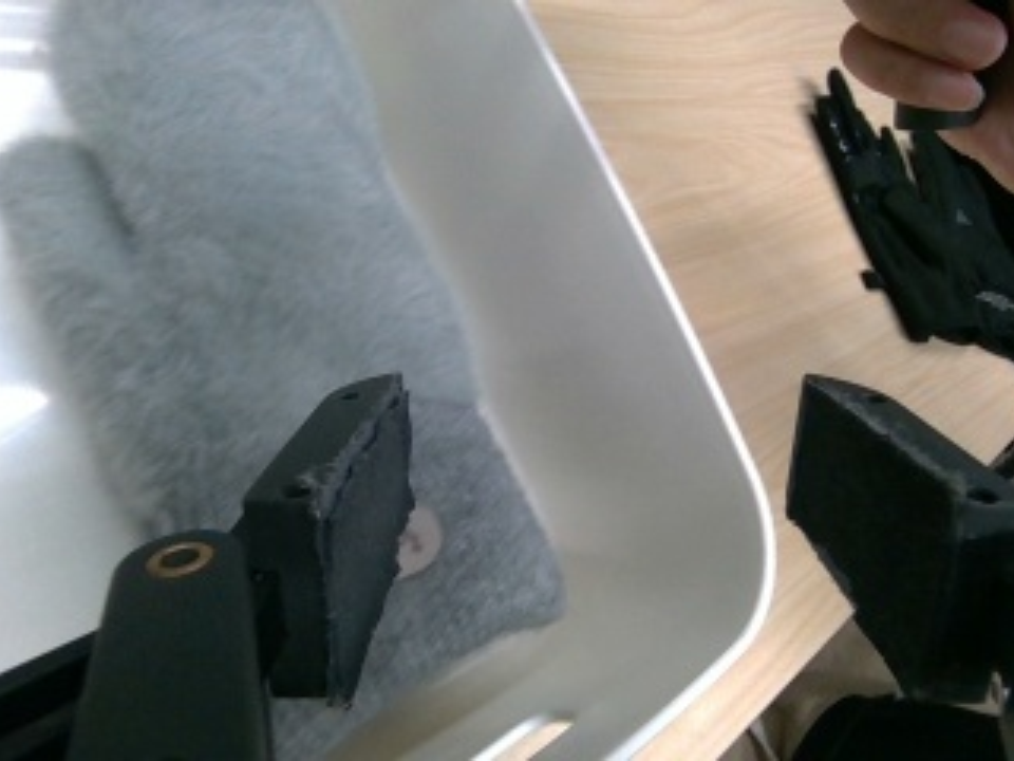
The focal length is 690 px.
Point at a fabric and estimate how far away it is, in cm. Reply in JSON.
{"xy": [236, 283], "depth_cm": 16.0}
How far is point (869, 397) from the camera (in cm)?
9.0
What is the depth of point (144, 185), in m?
0.166
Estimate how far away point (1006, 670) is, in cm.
6.7
